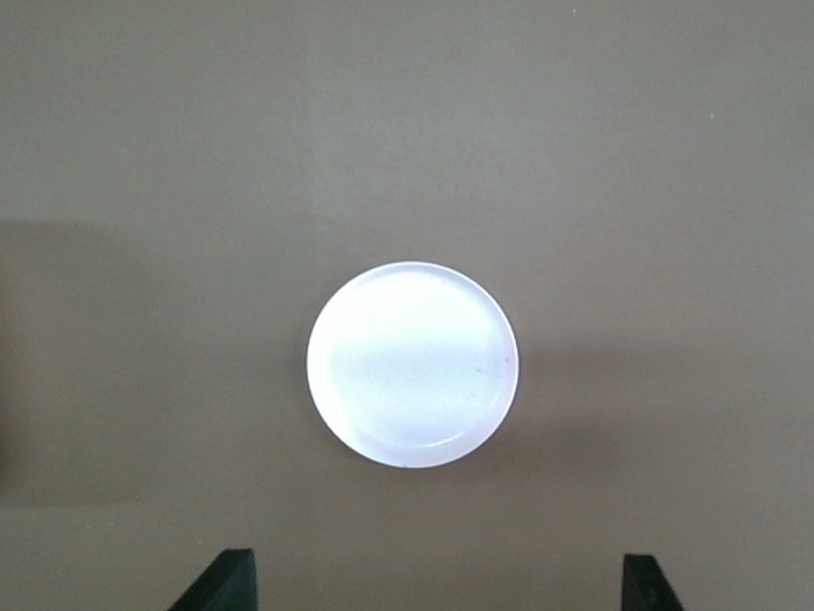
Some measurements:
lateral correction for the plate located at (411,350): 2 inches left
